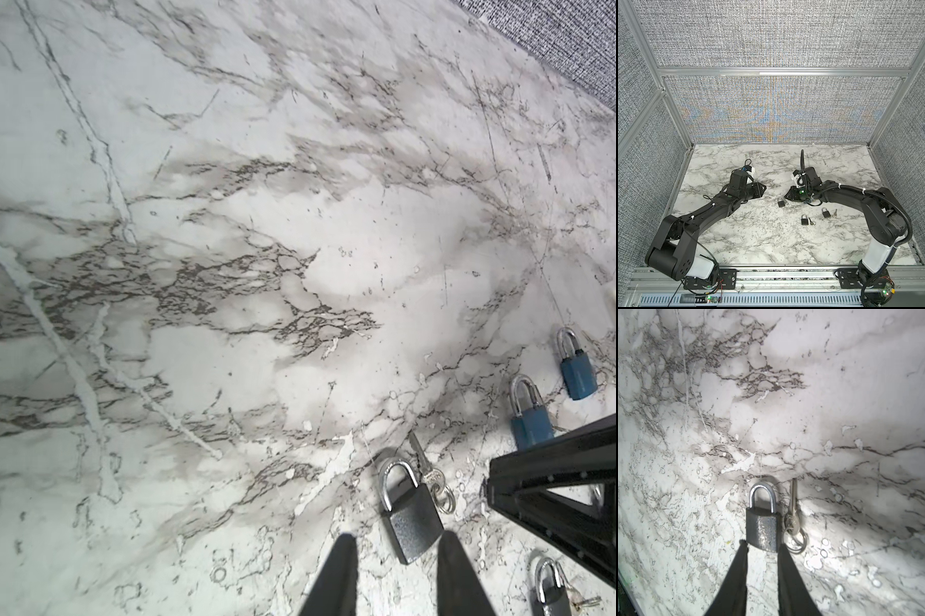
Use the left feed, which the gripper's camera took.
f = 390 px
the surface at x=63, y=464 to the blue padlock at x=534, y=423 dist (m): 0.279
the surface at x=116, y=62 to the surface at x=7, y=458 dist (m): 0.175
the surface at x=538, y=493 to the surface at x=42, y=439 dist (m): 0.225
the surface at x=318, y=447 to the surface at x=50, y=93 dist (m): 0.196
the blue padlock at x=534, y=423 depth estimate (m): 0.265
